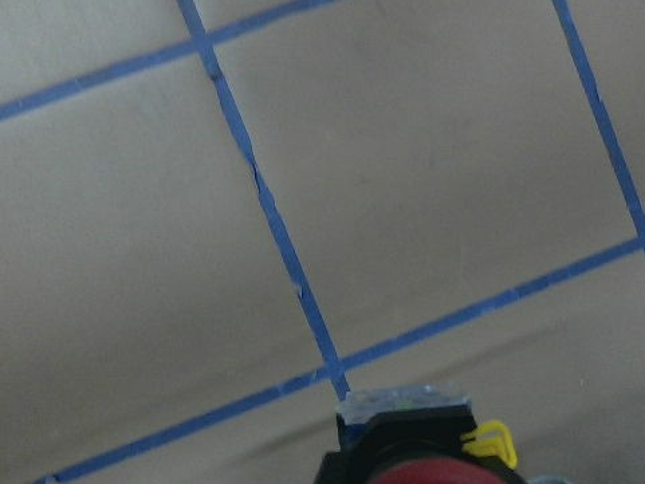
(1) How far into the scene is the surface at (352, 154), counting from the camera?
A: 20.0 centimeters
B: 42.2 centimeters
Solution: B: 42.2 centimeters
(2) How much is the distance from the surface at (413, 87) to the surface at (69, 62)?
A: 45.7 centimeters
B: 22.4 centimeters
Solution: B: 22.4 centimeters
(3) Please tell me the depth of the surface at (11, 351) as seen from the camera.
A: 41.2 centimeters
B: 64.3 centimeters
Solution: A: 41.2 centimeters
